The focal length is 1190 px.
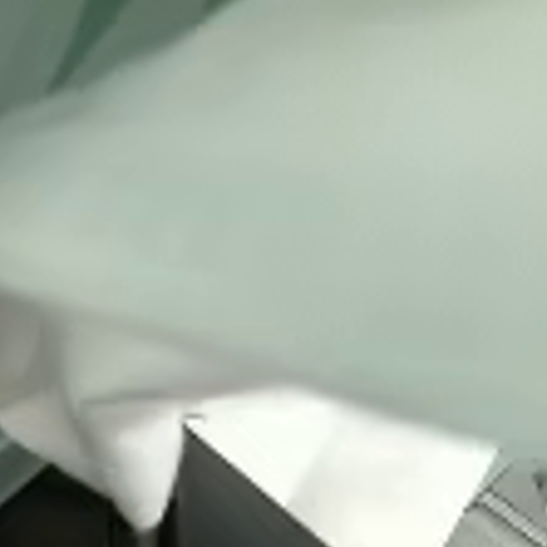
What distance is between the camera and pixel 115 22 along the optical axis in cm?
12.8

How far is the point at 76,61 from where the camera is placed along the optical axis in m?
0.126

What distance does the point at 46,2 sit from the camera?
118mm

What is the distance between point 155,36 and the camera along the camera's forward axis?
135mm
